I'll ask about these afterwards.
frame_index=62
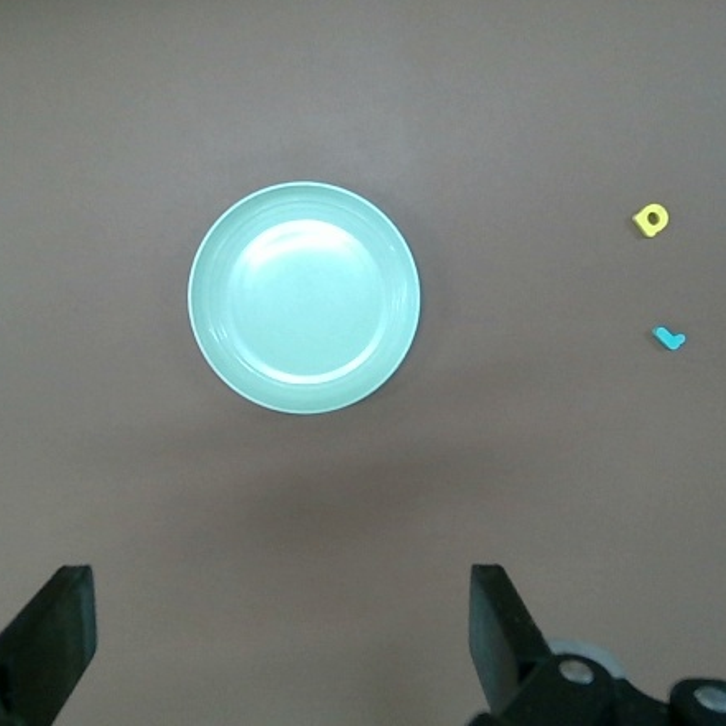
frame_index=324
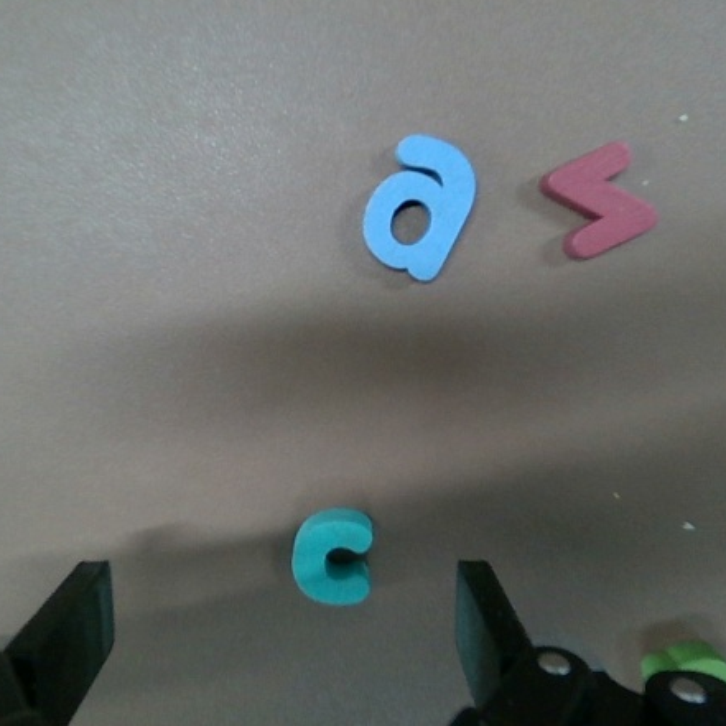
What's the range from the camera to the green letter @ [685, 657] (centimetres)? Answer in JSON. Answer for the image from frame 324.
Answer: {"value_cm": 18}
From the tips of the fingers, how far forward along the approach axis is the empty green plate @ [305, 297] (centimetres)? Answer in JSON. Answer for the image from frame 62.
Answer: {"value_cm": 40}
